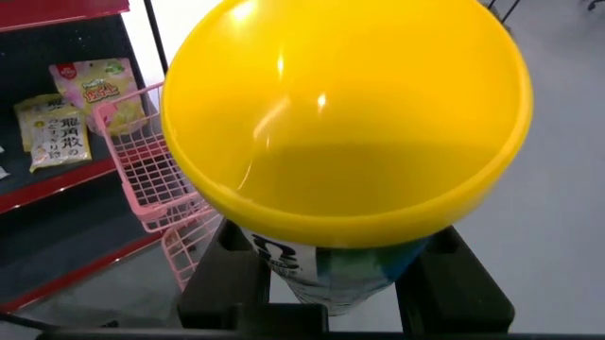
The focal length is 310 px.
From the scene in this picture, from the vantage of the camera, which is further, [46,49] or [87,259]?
[87,259]

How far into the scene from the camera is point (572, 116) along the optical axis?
6.430 ft

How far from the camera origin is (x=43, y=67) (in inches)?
32.41

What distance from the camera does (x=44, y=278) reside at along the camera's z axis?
3.192ft

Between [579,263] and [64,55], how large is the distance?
6.705 feet

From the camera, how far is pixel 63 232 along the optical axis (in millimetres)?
1037

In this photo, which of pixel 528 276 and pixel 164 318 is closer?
pixel 164 318

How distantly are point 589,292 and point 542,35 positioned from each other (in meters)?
2.20

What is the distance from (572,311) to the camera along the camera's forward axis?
124.8cm

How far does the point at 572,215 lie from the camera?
150.9 cm

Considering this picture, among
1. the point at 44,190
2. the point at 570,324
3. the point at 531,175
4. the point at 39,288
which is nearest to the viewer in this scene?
the point at 44,190

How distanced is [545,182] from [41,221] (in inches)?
86.87

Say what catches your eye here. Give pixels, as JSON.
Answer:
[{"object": "yellow lid", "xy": [345, 123]}]

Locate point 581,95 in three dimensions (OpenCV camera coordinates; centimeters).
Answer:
(191.0, -53.8, 211.4)

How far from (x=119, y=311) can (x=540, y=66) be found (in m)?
2.92

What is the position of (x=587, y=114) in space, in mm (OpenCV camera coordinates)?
(1830, -385, 1987)

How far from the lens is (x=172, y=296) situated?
1.07m

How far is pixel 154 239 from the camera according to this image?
1.10 meters
